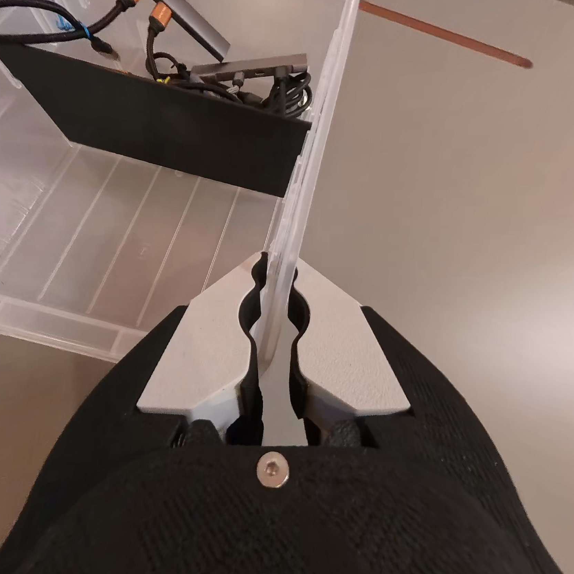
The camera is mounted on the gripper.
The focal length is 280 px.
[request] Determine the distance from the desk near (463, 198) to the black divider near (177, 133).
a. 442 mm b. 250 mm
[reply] b
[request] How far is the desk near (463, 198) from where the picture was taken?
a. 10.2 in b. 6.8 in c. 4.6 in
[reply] a
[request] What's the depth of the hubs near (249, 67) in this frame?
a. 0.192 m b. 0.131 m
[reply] a
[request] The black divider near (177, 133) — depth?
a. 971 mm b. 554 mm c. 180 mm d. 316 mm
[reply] c
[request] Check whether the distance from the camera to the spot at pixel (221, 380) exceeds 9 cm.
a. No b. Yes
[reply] a
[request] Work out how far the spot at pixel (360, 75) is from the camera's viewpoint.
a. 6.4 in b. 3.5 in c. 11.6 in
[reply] c
